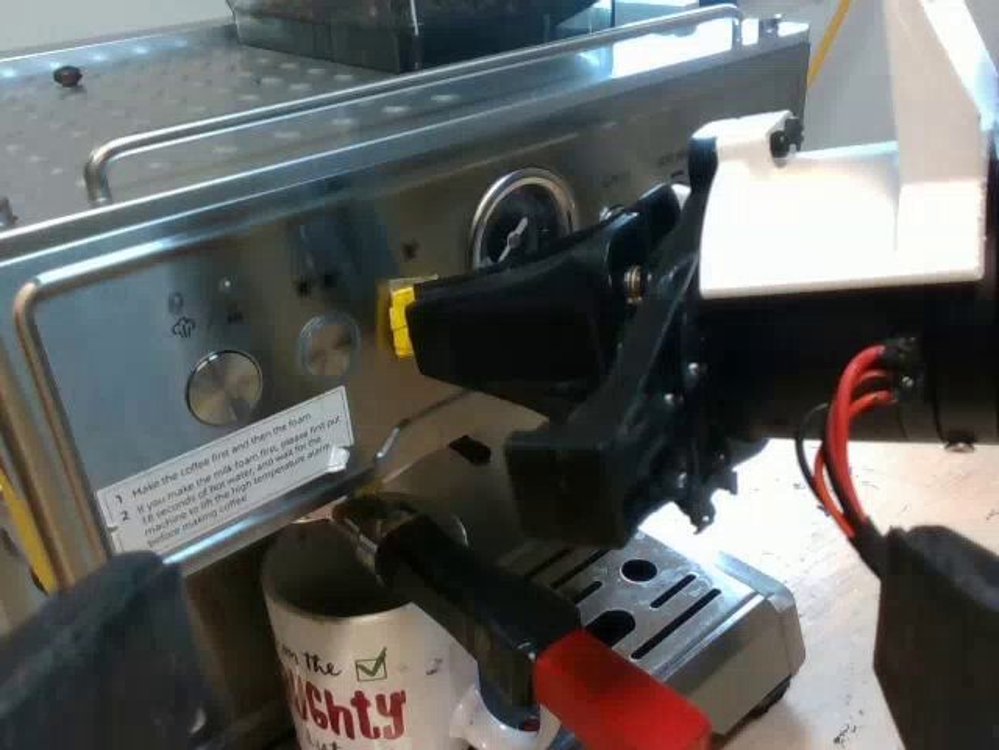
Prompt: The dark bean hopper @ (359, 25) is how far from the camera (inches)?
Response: 13.0

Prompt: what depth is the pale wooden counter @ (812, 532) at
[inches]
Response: 23.7

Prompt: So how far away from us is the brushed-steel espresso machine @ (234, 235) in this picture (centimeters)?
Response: 22.3

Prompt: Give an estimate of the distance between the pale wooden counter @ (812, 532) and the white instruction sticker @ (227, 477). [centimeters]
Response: 45.0

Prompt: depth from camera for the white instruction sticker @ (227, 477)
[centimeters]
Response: 24.3

